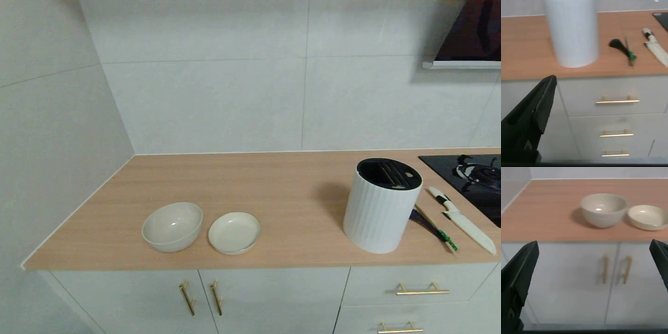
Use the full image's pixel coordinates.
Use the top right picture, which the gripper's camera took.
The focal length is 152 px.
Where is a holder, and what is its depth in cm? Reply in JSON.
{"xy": [571, 32], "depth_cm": 34.0}
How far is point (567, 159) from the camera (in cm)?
79.6
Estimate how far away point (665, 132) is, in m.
0.61
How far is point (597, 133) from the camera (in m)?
0.61
